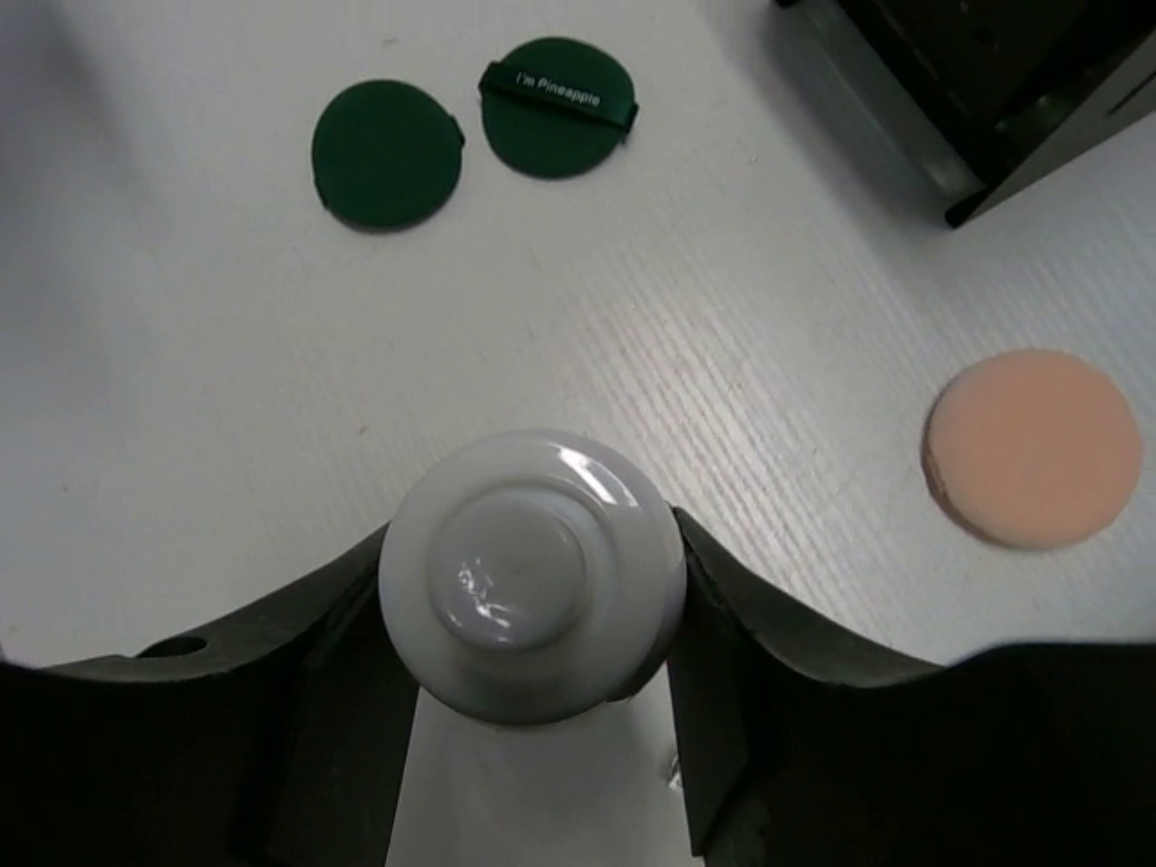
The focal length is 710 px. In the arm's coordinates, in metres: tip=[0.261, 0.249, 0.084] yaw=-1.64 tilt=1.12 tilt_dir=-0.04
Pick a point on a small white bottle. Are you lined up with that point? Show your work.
Small white bottle: at (531, 577)
Going straight down, the gripper lands at: (548, 522)
Gap right in the picture ≈ 0.005 m (measured in the arm's xy plane; from this camera angle, the point appears left of the landing spot)
Gap up in the picture ≈ -0.015 m
Picture right, in the arm's axes = (cos(yaw), sin(yaw)) = (cos(-1.64), sin(-1.64)) = (-0.069, -0.998)
Picture up, in the arm's axes = (-sin(yaw), cos(yaw)) = (0.998, -0.069)
Move = gap right * picture right + gap up * picture up = 0.005 * (-0.069, -0.998) + (-0.015) * (0.998, -0.069) = (-0.015, -0.004) m
New position = tip + move = (0.261, 0.249) + (-0.015, -0.004) = (0.246, 0.245) m
Distance to move = sqrt((-0.015)^2 + (-0.004)^2) = 0.016 m
Lined up (within 0.02 m)? 0.016 < 0.02, so yes
